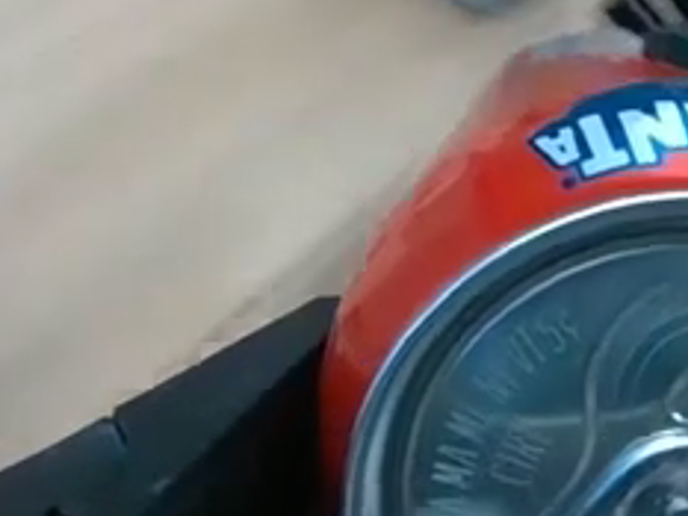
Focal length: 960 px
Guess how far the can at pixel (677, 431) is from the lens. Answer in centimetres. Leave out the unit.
7.4
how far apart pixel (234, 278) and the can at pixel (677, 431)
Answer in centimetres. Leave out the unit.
23.9
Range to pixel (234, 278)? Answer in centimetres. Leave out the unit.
30.6
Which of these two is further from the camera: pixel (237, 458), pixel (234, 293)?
pixel (234, 293)
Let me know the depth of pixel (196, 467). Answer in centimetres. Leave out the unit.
7.3
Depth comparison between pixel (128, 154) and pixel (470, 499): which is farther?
pixel (128, 154)
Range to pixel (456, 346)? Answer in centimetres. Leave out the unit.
7.8
